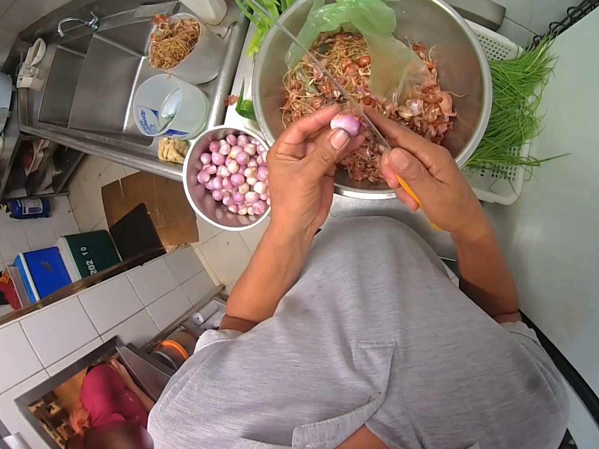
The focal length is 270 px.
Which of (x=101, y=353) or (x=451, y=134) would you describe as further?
(x=101, y=353)

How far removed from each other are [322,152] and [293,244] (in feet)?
0.375

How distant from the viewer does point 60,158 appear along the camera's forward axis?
1469mm

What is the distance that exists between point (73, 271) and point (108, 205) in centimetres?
61.7

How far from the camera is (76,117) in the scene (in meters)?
0.779

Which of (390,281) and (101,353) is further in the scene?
(101,353)

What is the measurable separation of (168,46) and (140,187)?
146.1cm

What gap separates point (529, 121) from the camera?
0.365 m

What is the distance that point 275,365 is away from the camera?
232 millimetres

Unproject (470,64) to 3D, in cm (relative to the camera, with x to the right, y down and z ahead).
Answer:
(25.4, -22.4, 28.5)

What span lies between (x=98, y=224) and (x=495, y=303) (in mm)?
2371

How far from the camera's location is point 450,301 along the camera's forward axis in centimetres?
26.2

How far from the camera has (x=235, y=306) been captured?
399mm

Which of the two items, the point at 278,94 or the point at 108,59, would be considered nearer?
the point at 278,94

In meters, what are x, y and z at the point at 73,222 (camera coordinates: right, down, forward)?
(-1.963, 0.043, 1.766)

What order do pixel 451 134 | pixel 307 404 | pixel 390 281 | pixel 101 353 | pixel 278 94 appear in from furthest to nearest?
pixel 101 353 → pixel 278 94 → pixel 451 134 → pixel 390 281 → pixel 307 404

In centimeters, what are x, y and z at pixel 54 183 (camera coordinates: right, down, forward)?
(-208.6, -28.4, 158.7)

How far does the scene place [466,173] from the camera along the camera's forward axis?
1.652 feet

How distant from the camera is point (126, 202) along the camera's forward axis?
167.6cm

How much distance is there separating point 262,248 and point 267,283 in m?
0.060

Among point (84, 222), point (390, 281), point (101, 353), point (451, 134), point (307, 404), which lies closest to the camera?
point (307, 404)

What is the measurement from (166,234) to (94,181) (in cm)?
88.5

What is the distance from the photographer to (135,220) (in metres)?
1.693
